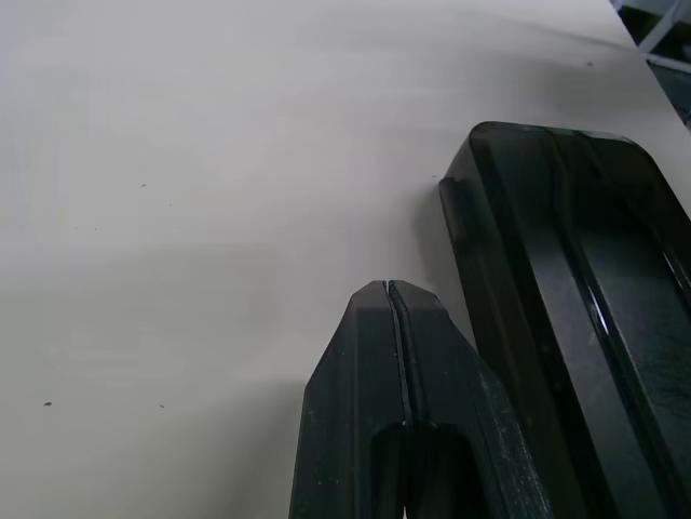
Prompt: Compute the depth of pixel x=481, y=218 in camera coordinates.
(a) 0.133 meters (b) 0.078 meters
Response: a

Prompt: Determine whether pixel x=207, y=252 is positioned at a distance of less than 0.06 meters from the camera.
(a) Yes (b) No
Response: b

